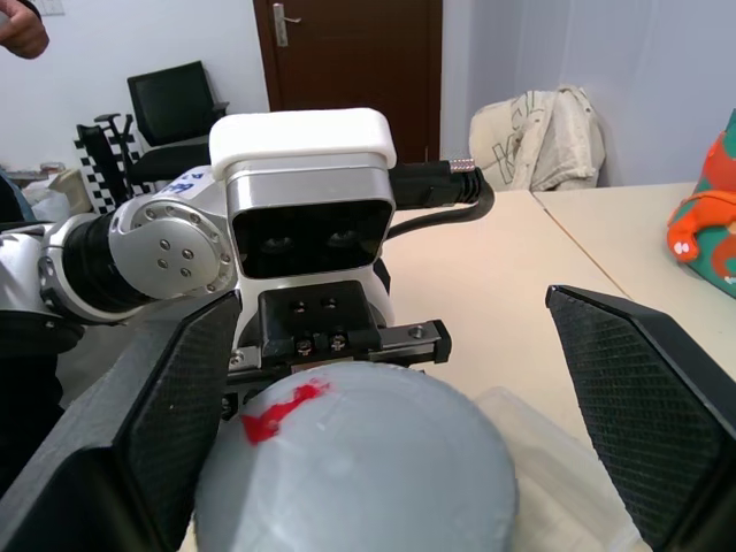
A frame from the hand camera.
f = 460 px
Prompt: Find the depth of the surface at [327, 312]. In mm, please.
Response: 139 mm.

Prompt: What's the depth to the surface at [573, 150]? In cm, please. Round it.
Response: Roughly 104 cm.

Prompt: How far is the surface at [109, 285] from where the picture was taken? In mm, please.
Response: I'd say 236 mm.

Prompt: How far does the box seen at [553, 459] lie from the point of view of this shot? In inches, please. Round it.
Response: 11 in.

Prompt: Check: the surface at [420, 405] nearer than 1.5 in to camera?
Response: no

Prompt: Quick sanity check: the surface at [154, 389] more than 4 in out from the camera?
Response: no

